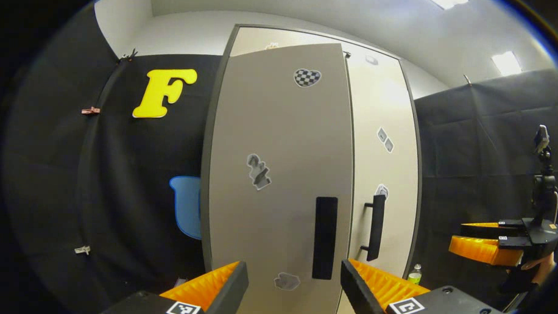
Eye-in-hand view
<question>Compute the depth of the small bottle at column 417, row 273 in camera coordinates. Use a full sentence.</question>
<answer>The estimated depth of the small bottle at column 417, row 273 from the camera is 518 millimeters.</answer>
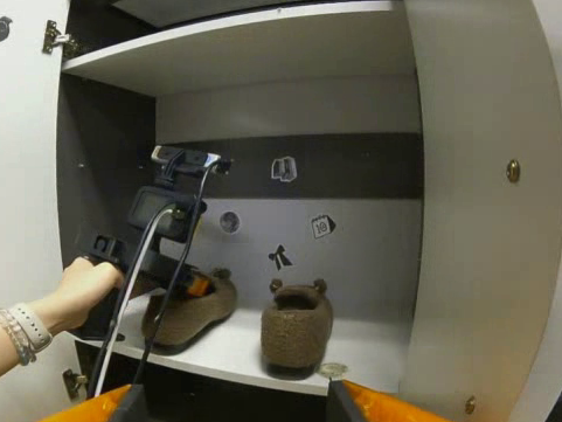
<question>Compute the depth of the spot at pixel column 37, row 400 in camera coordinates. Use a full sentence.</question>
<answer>The estimated depth of the spot at pixel column 37, row 400 from the camera is 386 millimeters.</answer>
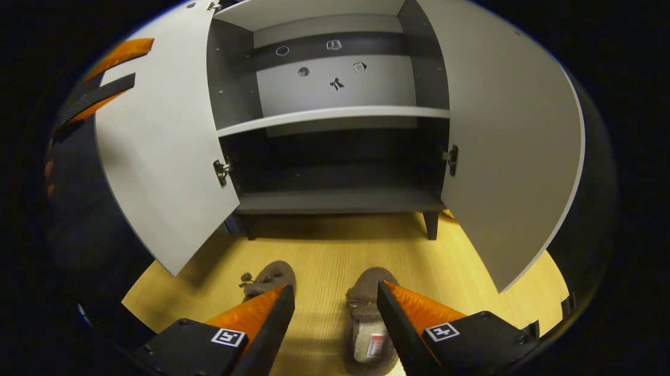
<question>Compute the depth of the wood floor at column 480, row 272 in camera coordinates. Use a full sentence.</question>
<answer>The estimated depth of the wood floor at column 480, row 272 from the camera is 277 millimeters.</answer>
